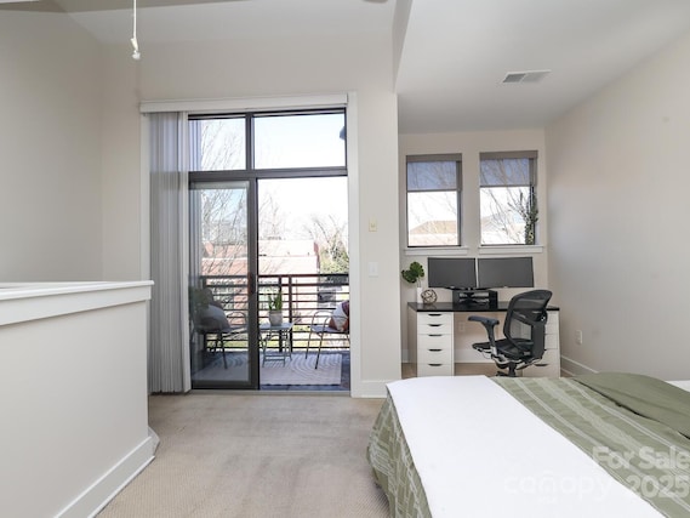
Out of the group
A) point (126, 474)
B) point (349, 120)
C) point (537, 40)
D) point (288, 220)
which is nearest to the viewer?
point (126, 474)

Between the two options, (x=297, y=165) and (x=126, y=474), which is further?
(x=297, y=165)

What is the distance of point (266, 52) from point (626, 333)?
3.84 metres

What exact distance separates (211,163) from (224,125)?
38 cm

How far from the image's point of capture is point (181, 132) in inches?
126

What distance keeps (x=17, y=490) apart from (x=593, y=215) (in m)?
4.21

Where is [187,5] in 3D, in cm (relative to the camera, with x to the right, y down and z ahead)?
(-125, -199, 278)

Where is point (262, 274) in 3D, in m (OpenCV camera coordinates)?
(-0.84, 0.16, 3.61)

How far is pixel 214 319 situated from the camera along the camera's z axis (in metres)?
3.33

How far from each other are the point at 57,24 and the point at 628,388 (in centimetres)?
432

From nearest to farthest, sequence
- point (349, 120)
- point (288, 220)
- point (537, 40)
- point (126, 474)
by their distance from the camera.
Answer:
point (126, 474) < point (537, 40) < point (349, 120) < point (288, 220)

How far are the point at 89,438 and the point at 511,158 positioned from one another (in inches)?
178

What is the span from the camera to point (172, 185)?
3199 millimetres

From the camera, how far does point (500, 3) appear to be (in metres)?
2.08

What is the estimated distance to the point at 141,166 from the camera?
320 centimetres

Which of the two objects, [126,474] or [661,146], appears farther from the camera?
[661,146]

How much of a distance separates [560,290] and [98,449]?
417cm

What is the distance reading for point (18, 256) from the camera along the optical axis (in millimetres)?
2299

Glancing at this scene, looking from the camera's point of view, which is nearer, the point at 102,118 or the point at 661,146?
the point at 661,146

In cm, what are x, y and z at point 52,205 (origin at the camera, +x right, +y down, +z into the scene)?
(-219, -40, 260)

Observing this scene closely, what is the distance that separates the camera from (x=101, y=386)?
67.2 inches

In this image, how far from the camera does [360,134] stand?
3.15 m

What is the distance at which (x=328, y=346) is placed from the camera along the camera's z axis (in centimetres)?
451
